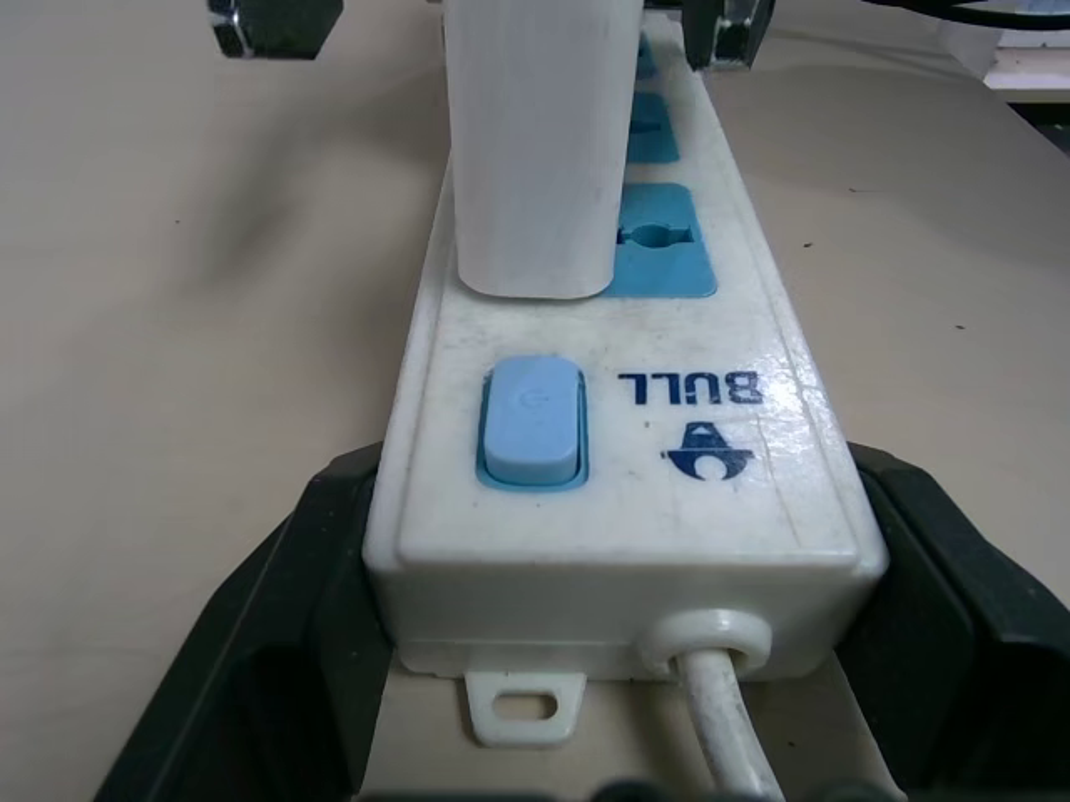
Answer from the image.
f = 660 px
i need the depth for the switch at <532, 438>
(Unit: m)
~0.076 meters.

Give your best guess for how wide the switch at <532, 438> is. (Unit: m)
~0.011 meters.

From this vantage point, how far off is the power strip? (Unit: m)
~0.070 meters.

